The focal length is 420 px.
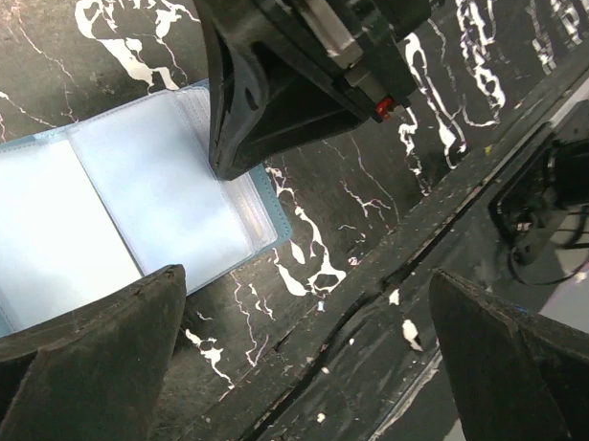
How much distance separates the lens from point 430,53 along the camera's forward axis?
328mm

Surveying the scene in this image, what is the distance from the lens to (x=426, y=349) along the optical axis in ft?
1.018

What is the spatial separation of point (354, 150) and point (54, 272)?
0.637ft

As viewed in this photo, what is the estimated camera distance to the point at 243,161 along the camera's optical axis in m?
0.203

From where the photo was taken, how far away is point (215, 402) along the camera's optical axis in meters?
0.235

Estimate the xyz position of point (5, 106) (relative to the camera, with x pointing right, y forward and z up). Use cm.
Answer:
(-13.6, 20.0, 5.4)

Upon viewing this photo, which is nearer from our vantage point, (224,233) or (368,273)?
(224,233)

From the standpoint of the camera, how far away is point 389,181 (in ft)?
0.988

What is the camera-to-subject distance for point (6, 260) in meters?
0.185

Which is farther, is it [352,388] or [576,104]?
[576,104]

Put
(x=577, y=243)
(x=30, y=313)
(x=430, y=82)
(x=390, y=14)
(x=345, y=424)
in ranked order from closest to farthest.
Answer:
1. (x=390, y=14)
2. (x=30, y=313)
3. (x=345, y=424)
4. (x=430, y=82)
5. (x=577, y=243)

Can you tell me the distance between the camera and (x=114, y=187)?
0.671 ft

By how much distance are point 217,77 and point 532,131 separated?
1.120ft

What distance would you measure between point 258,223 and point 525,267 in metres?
0.264

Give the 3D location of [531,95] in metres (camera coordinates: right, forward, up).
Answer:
(0.227, 0.386, 0.120)

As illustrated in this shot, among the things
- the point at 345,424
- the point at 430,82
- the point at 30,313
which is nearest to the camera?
the point at 30,313

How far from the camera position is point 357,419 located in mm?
279

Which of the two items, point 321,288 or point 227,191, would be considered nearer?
point 227,191

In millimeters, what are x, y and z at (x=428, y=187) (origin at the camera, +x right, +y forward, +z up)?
(105, 318, 25)

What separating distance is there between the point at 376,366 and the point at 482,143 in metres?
0.209

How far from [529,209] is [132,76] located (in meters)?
0.334

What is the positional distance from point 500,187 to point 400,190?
11.8 cm

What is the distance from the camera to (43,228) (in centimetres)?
19.3
